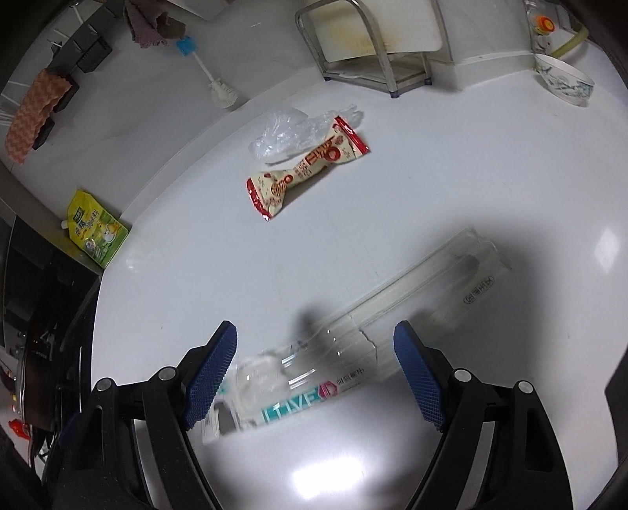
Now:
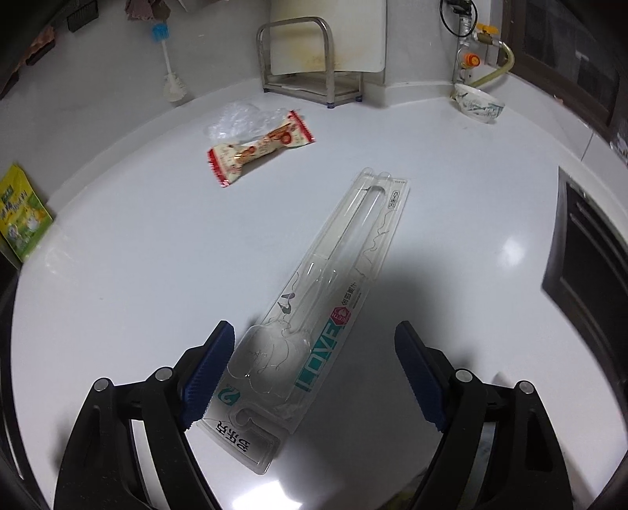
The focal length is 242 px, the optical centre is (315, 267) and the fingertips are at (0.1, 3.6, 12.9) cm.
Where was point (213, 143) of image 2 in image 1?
[257, 164]
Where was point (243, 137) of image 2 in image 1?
[292, 151]
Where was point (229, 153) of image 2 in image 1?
[266, 184]
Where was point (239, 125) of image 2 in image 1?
[282, 140]
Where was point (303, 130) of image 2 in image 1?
[353, 140]
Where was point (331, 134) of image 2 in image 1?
[391, 137]
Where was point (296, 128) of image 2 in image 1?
[343, 140]
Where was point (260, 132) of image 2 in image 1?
[309, 143]
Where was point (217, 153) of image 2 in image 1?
[255, 184]
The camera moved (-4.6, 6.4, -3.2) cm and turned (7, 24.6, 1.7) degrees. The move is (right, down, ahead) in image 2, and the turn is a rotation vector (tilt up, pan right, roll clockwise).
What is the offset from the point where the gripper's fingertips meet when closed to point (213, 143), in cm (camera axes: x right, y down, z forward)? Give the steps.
Same point in image 1: (257, 164)
Lens distortion: too large to triangulate
Depth by eye ≈ 25.9 cm
Right of the camera ≈ -13.0 cm
Down from the camera ≈ -15.8 cm
Offset = (right, down, depth) − fingertips = (-13.0, -15.8, 25.9) − (0.1, 3.6, 12.9) = (-13.1, -19.4, 13.0) cm
Would closing now pinch that exact spot? no
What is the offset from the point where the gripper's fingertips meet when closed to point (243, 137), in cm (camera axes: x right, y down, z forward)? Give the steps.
Same point in image 1: (292, 151)
Lens distortion: too large to triangulate
Depth by eye ≈ 26.2 cm
Right of the camera ≈ -8.9 cm
Down from the camera ≈ -16.3 cm
Offset = (right, down, depth) − fingertips = (-8.9, -16.3, 26.2) − (0.1, 3.6, 12.9) = (-9.0, -19.9, 13.3) cm
Would closing now pinch that exact spot? no
